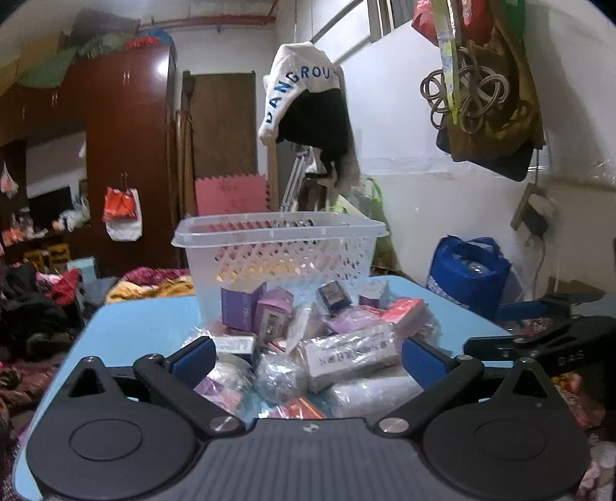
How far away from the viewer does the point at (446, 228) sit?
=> 35.9in
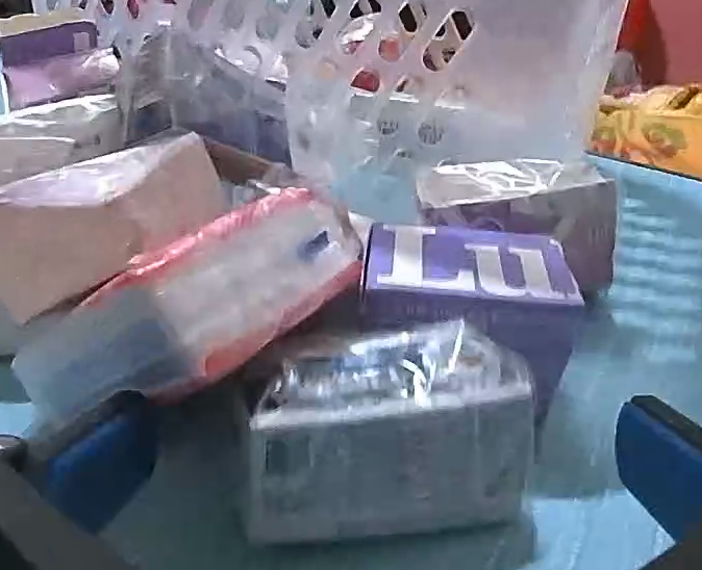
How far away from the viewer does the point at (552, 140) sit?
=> 10.2in
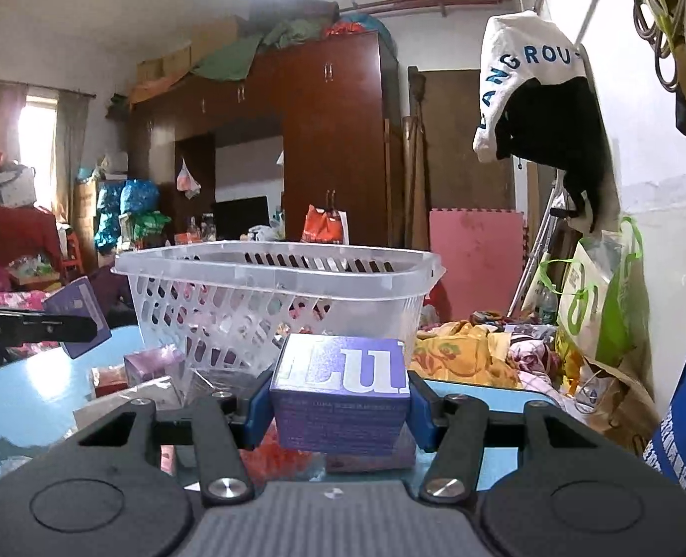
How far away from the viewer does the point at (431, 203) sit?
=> 111.1in
